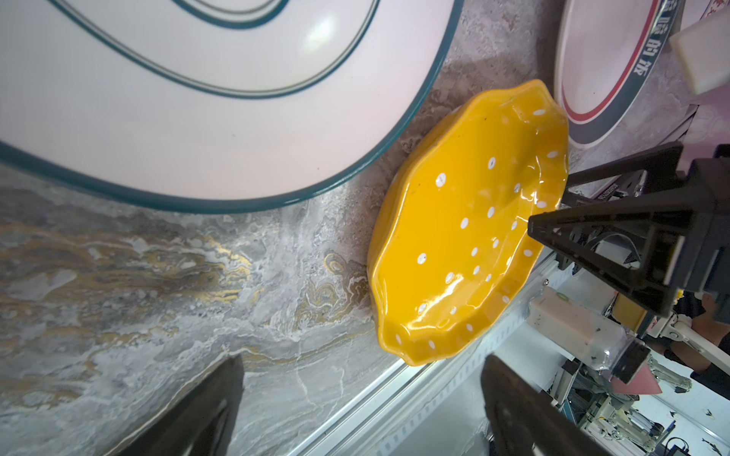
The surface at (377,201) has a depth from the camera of 14.8 centimetres.
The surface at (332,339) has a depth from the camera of 16.9 centimetres.
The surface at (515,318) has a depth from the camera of 33.7 centimetres.
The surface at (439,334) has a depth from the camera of 21.7 centimetres.
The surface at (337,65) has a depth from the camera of 10.4 centimetres.
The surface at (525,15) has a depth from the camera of 15.7 centimetres.
